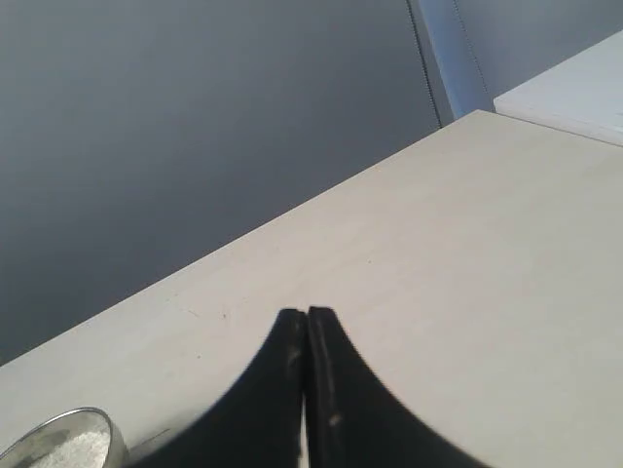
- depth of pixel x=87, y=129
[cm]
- 82.6 centimetres
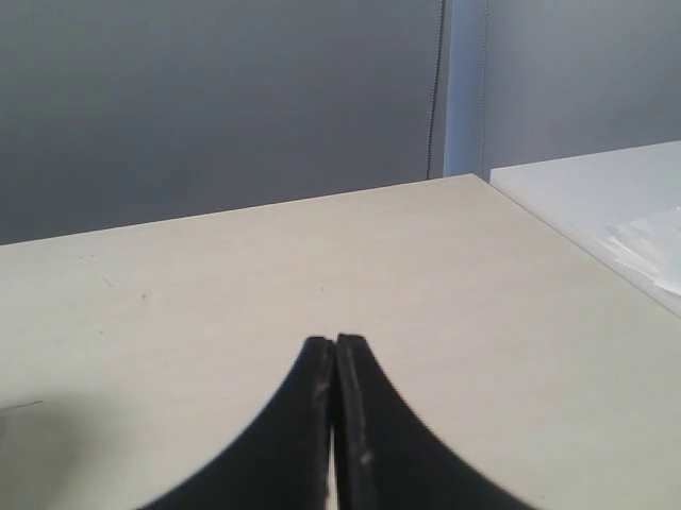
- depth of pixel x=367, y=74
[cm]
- 91.3 centimetres
